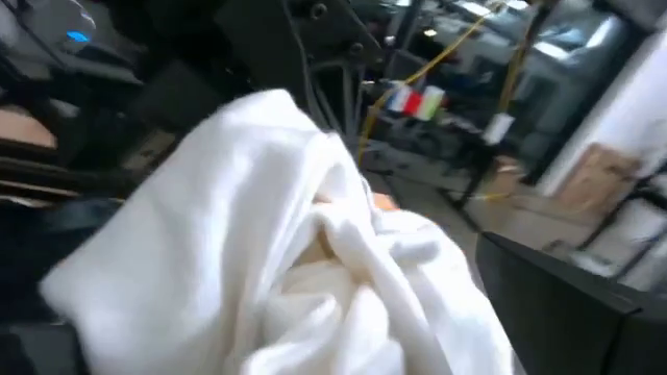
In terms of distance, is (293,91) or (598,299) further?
(293,91)

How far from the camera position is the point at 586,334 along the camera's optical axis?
0.065 metres

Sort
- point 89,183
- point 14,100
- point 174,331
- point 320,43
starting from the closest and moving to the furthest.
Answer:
point 174,331
point 320,43
point 14,100
point 89,183

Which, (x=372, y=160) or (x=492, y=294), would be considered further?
(x=372, y=160)

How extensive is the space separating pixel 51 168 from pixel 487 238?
0.567 metres

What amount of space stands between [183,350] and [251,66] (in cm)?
8.8

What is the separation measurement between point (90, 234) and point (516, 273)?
0.433m

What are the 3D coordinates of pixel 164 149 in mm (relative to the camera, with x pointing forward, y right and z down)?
(153, -81, -18)

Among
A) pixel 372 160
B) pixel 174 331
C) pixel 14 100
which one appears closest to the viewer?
pixel 174 331

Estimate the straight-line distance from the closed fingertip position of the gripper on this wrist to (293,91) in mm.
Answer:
58

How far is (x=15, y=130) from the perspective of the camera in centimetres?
50.1

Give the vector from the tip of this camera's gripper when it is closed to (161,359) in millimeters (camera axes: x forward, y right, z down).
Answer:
(-51, -42, 11)

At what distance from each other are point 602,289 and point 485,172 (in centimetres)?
353.8

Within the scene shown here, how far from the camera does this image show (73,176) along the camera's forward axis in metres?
0.457

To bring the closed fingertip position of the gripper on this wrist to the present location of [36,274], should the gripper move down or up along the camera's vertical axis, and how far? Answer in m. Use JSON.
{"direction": "down", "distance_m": 0.062}

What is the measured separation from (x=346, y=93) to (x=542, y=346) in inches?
4.07

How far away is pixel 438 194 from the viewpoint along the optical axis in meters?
3.551

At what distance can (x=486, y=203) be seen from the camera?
3.796 m

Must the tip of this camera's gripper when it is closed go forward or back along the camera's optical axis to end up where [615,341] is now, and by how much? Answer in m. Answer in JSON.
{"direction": "back", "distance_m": 0.050}

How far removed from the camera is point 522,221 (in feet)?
12.346

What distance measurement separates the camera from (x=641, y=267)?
108.95 inches

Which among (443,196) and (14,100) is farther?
(443,196)

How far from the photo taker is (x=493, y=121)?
9.005 feet

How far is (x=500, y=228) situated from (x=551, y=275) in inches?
143.85

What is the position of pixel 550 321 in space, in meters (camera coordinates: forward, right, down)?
(0.074, 0.047, 0.030)

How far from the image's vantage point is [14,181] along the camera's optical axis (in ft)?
1.366

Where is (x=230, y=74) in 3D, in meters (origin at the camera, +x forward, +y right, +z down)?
(0.126, -0.041, -0.043)
